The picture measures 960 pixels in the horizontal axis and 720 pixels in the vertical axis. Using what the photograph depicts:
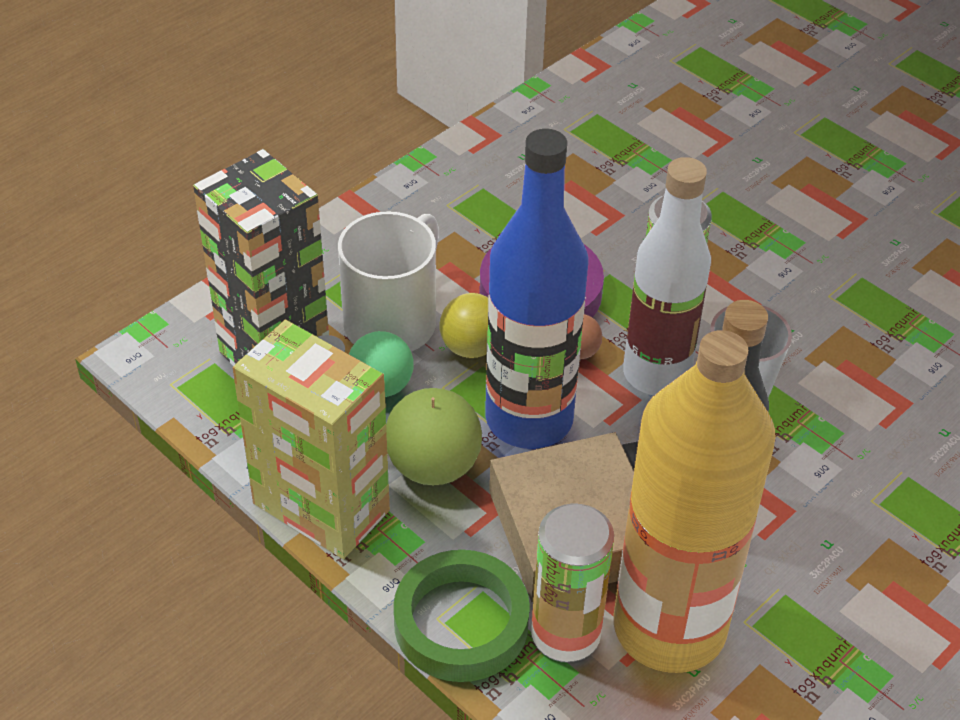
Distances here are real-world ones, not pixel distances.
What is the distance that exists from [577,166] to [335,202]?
0.245 meters

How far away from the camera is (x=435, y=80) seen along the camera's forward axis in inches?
116.76

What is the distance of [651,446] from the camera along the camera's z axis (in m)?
1.012

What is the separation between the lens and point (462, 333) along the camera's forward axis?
1.342 metres

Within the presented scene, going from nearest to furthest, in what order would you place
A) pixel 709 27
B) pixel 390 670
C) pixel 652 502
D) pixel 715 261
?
pixel 652 502
pixel 715 261
pixel 709 27
pixel 390 670

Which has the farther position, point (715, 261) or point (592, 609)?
point (715, 261)

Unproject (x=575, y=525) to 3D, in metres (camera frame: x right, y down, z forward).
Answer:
(0.067, 0.116, 1.093)

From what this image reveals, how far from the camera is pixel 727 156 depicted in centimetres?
157.2

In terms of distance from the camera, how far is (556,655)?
3.820ft

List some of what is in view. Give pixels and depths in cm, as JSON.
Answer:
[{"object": "ball", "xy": [386, 358], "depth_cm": 130.8}]

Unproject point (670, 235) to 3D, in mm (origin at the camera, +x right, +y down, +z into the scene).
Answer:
(151, -99, 1235)

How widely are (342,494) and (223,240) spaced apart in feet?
0.757

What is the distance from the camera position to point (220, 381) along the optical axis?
1357 millimetres

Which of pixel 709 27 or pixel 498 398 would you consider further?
pixel 709 27

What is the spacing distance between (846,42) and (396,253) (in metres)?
0.619

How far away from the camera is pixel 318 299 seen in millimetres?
1308

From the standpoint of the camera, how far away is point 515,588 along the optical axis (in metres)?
1.188

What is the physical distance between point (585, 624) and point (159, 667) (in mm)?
1218
